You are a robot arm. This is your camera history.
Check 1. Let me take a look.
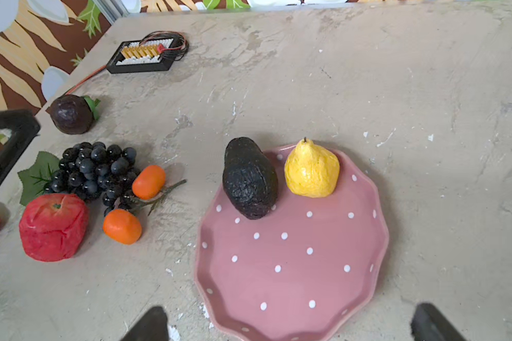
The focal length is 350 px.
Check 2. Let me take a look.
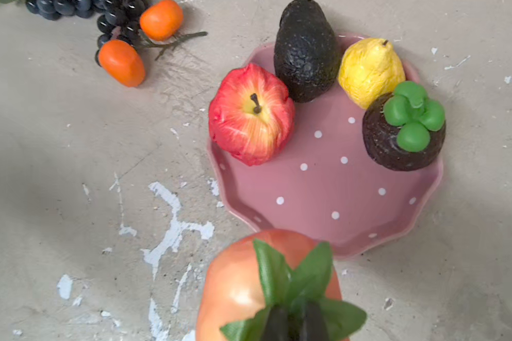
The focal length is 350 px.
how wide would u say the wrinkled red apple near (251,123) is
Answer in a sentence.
The width of the wrinkled red apple near (251,123) is 60 mm.

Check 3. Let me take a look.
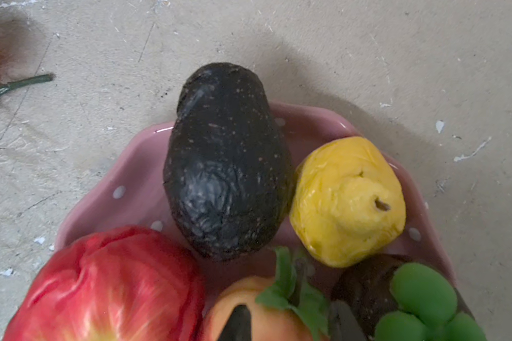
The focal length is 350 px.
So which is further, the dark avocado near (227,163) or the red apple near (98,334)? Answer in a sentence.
Ranking the dark avocado near (227,163) and the red apple near (98,334) by depth, the farther comes out as the dark avocado.

